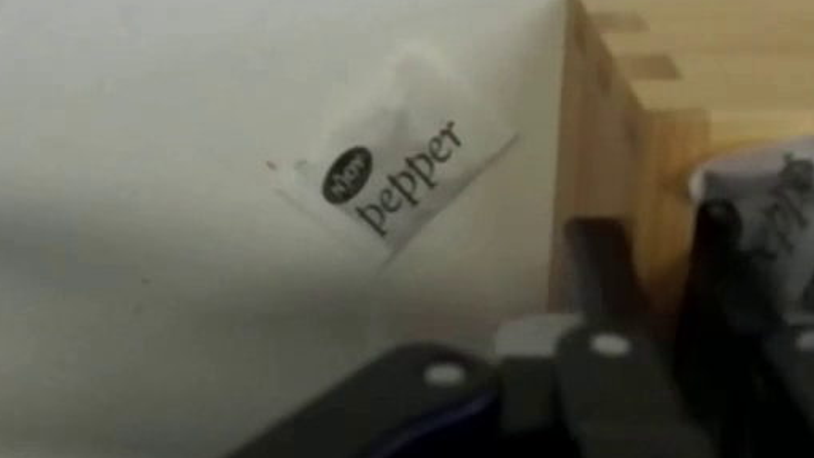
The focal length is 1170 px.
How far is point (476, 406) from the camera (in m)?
0.116
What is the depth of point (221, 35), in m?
0.200
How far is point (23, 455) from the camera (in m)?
0.235
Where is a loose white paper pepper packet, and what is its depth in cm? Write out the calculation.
Location: (406, 159)
Endpoints: (318, 222), (465, 83)
Size in pixels = sqrt((465 - 318)^2 + (222 - 83)^2) = 202 px
Physical size: about 3.8 cm
Distance = focal length * physical size / size in pixels = 1170 * 3.8 / 202 = 22.0 cm
